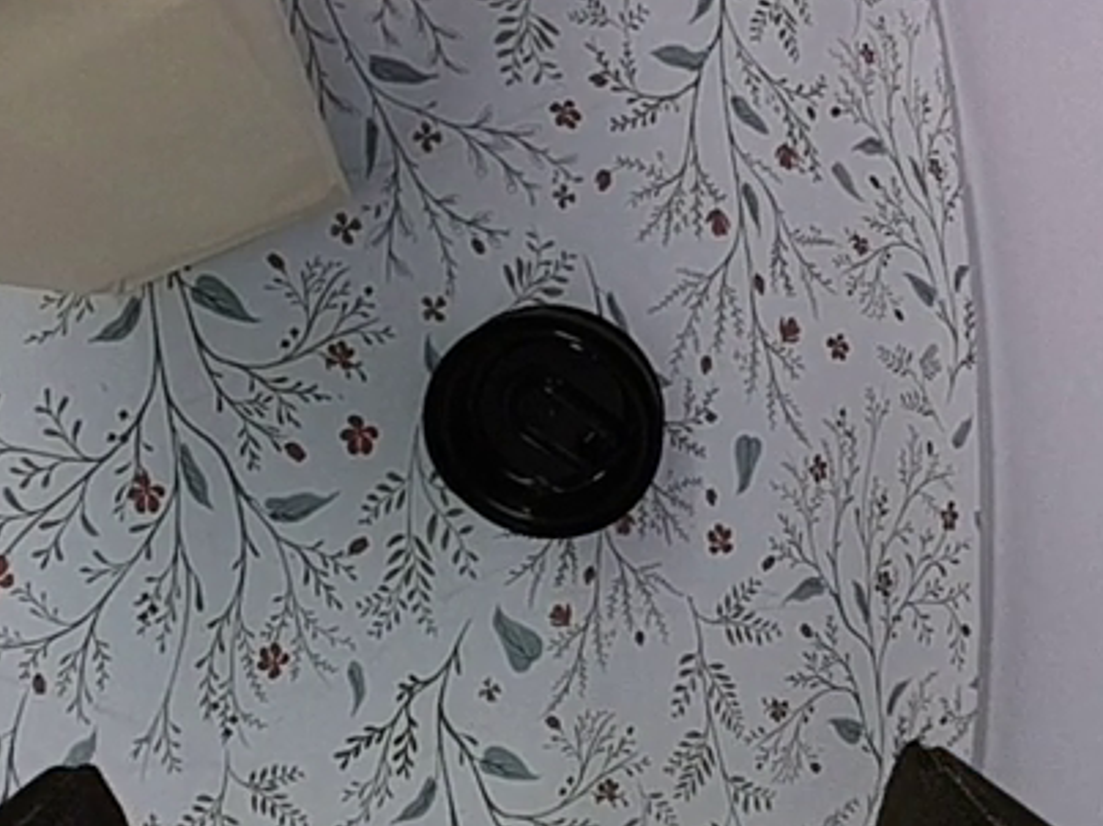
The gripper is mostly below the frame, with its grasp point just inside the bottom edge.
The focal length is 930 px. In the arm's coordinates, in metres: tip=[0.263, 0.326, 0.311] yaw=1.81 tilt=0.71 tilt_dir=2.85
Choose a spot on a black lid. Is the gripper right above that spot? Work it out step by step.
Black lid: at (543, 406)
Going straight down, the gripper lands at: (200, 584)
Error right in the picture ≈ 0.122 m
Error up in the picture ≈ 0.070 m
Picture right, in the arm's axes = (cos(yaw), sin(yaw)) = (cos(1.81), sin(1.81)) = (-0.237, 0.972)
Picture up, in the arm's axes = (-sin(yaw), cos(yaw)) = (-0.972, -0.237)
Move = error right · picture right + error up · picture up = 0.122 · (-0.237, 0.972) + 0.070 · (-0.972, -0.237) = (-0.097, 0.102) m
Target = tip + move = (0.263, 0.326) + (-0.097, 0.102) = (0.166, 0.428) m
Length of the move = √((-0.097)² + 0.102²) = 0.141 m
Lined up (within 0.02 m)? 0.141 ≥ 0.02, so no
